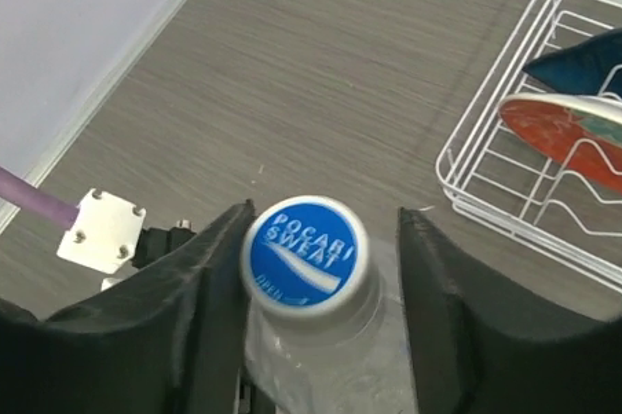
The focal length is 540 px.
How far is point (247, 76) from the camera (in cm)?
67.0
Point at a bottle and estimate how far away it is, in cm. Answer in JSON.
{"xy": [326, 339], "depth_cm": 12.4}
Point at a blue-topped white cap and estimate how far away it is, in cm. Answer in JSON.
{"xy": [304, 246], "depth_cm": 12.0}
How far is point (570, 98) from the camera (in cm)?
37.5
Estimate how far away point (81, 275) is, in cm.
59.4
